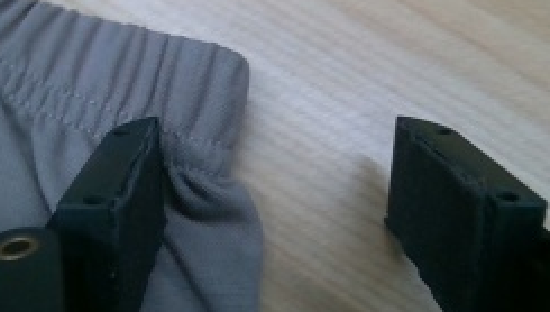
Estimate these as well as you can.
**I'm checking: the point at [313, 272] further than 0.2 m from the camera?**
No.

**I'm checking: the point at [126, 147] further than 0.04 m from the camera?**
Yes.

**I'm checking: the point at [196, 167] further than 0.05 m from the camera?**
Yes.

